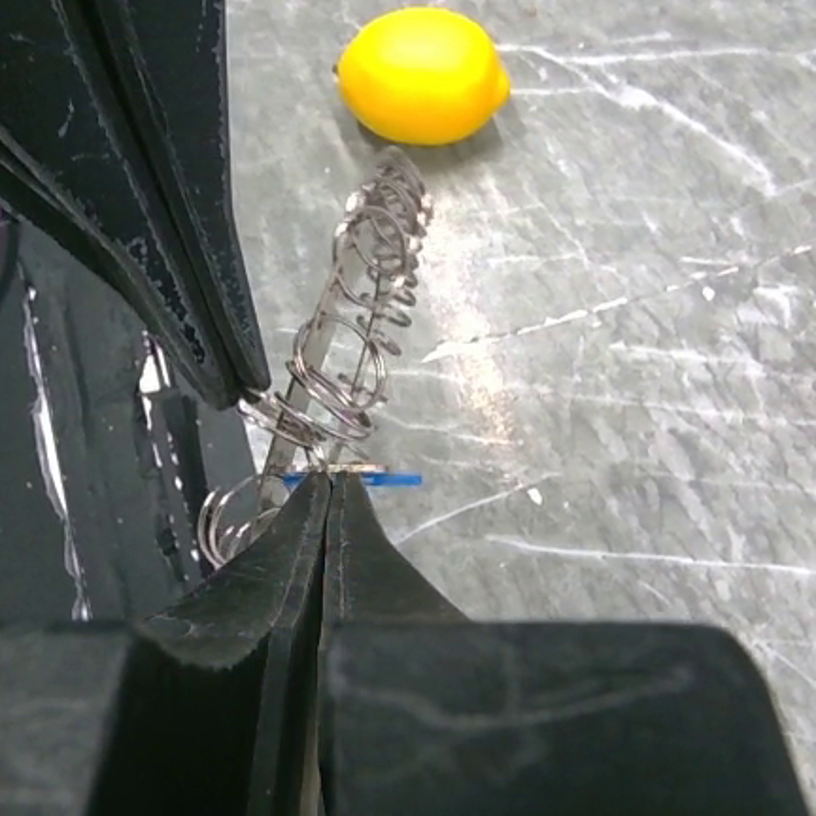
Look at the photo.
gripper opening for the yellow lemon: 7.7 cm
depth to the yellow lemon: 37.1 cm
